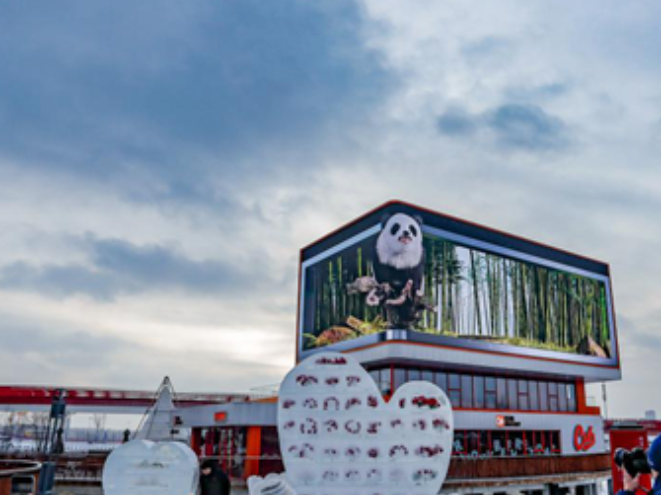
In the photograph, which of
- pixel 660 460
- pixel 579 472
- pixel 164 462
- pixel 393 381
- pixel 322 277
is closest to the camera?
pixel 660 460

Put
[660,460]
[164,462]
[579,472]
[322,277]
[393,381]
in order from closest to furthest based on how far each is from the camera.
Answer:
[660,460]
[164,462]
[579,472]
[393,381]
[322,277]

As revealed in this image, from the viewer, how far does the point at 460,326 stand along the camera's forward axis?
31.7 meters

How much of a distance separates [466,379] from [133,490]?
23.1 m

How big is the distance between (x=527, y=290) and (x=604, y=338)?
8451 mm

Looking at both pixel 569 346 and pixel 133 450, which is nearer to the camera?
pixel 133 450

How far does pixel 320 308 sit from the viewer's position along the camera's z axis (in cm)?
3577

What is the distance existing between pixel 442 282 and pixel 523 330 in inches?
284

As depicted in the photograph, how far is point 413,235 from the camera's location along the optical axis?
30.8 metres

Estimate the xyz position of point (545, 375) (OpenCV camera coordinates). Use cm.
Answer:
(1422, 850, 3579)

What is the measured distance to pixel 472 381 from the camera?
32339 millimetres

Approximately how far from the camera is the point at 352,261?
34034 millimetres

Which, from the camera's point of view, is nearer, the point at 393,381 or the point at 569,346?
the point at 393,381

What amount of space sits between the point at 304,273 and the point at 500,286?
1294cm

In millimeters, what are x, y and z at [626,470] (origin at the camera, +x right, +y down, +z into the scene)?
(1781, 1343, 3196)

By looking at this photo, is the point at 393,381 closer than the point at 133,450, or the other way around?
the point at 133,450

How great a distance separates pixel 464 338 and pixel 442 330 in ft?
5.25

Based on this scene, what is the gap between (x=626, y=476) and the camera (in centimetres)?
328

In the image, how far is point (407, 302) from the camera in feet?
98.9

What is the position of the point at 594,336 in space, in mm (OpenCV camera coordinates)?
(18901, 6394, 38639)

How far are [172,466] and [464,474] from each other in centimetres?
1186

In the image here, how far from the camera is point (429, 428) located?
42.3 feet

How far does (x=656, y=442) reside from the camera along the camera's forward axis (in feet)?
9.68
